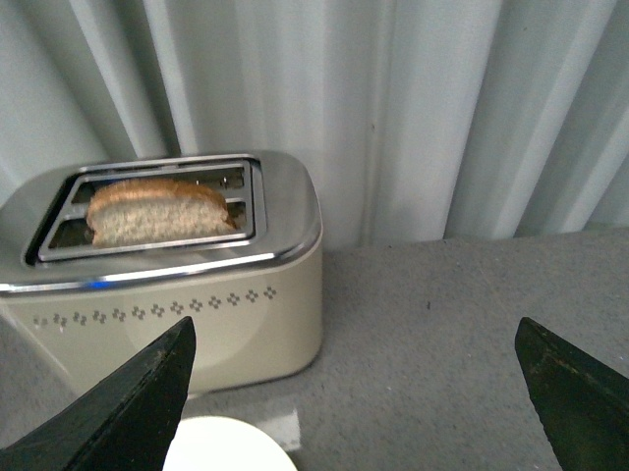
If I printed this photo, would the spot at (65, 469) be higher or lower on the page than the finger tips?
lower

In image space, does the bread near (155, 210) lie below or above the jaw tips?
above

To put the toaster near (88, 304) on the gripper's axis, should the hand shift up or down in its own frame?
down

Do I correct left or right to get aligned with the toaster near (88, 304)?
left

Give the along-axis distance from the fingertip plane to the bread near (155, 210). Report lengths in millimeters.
159 millimeters

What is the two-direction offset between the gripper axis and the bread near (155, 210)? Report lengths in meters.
left 0.114 meters / down 0.043 meters

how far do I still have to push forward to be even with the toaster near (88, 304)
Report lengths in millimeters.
131 millimeters

